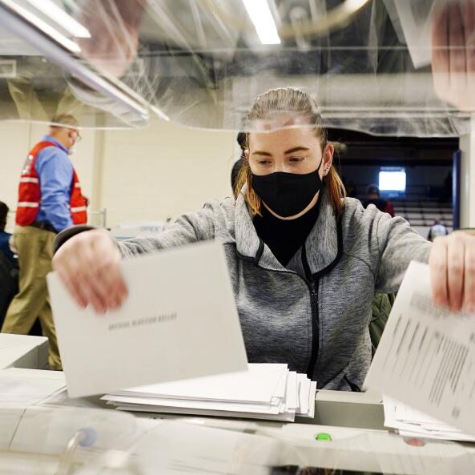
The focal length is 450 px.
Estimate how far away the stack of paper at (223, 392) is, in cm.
65.5
